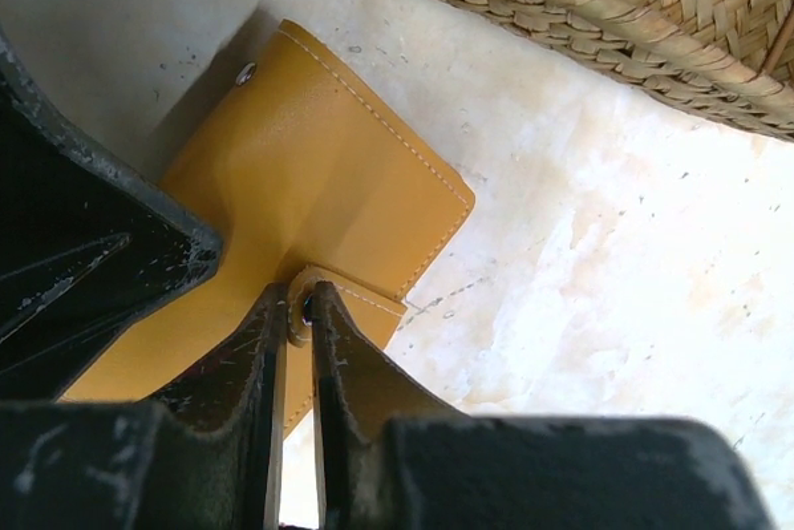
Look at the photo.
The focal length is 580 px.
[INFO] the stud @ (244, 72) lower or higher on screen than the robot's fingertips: Higher
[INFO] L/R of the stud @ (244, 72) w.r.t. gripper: Left
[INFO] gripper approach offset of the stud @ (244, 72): 1.4 in
